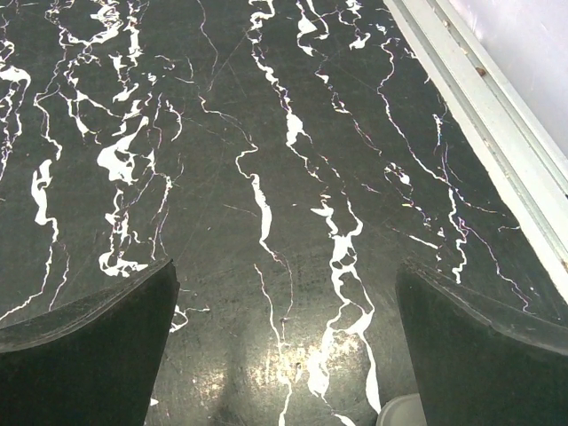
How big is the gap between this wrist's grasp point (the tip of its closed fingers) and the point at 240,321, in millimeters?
78

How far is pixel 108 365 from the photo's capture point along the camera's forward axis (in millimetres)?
93

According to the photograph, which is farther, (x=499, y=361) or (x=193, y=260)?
(x=193, y=260)

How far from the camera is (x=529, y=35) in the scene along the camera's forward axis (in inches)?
11.25

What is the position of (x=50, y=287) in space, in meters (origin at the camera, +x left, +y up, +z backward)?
(0.139, -0.044, -0.229)

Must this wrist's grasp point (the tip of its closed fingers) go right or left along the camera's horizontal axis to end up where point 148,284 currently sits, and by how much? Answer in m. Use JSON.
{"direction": "left", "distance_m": 0.042}

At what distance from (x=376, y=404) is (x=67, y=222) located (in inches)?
8.47

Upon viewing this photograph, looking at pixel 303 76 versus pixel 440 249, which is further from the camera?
pixel 303 76

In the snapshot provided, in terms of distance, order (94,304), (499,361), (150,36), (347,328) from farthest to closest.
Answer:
(150,36) > (347,328) > (94,304) > (499,361)

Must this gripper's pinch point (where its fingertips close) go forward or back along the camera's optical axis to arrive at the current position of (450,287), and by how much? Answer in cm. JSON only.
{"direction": "back", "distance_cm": 3.9}

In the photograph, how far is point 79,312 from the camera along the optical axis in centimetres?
9.2

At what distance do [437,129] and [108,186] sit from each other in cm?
22.8

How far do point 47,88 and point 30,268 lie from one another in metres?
0.16

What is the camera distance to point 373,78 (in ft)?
0.96

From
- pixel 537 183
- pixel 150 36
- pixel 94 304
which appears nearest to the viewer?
pixel 94 304

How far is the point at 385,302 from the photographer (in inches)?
8.35

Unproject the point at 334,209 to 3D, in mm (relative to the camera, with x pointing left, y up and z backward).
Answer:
(-32, 2, -241)

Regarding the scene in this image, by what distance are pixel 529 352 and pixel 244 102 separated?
10.12 inches

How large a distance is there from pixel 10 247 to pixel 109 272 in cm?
7.1

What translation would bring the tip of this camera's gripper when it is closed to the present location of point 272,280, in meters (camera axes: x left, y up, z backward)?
(0.007, -0.019, -0.073)

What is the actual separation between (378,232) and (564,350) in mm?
169

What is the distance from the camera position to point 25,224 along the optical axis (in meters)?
0.25

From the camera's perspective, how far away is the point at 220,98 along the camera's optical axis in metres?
0.29

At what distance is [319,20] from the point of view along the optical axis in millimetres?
327

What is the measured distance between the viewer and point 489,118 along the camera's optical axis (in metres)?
0.28

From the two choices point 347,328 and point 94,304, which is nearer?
point 94,304

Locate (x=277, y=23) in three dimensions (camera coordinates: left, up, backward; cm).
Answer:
(0.5, 16.2, -32.9)
